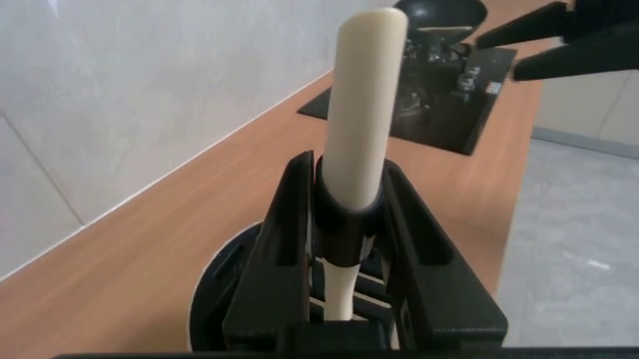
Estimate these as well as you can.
distance to the surface at x=475, y=71 minus distance to the surface at x=54, y=306 (inches) = 21.2
distance to the surface at x=532, y=105 minus distance to the surface at x=266, y=153 (inches) = 5.0
distance to the surface at x=531, y=295 minus distance to the surface at x=127, y=47 (inches) = 27.7
line length the surface at x=532, y=105 to the surface at x=54, y=306 (inches) = 38.6
camera-to-surface at x=437, y=27 distance (inches) = 37.4
estimated 3D distance, the surface at x=437, y=27 to the surface at x=127, y=47 (inches) = 32.7
line length the surface at x=475, y=71 to the surface at x=531, y=295 (inches) = 33.1
